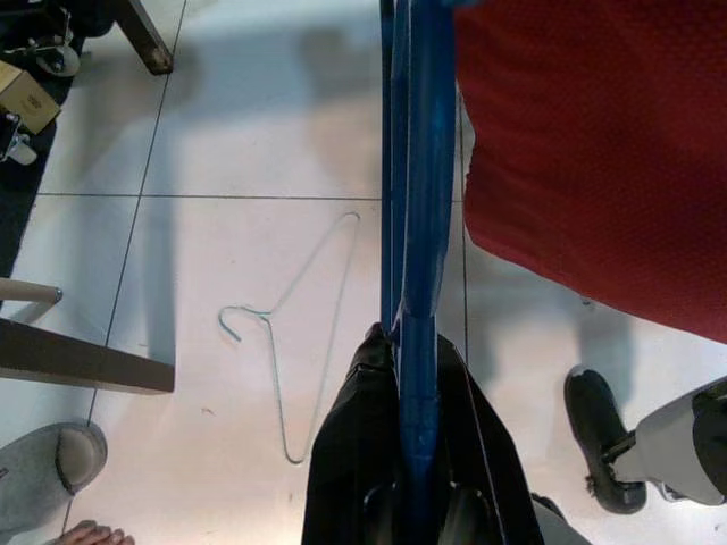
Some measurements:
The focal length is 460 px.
(1) I'm trying to figure out how much farther back the spot at column 39, row 159 is than the table leg at column 80, row 363. Any idea? No need to be exact. Spell it out.
Solution: Thirty-four centimetres.
(2) Give the depth of the spot at column 264, row 401 relative to the camera. No need to be exact. Spell it out.
Solution: Sixty-eight centimetres.
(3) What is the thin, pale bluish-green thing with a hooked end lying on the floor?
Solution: It is a clothes hanger.
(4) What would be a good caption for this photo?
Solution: A gripper holds something blue above a pale tiled floor where a clothes hanger lies, with people's feet nearby.
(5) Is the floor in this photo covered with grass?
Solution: No, it's pale tile.
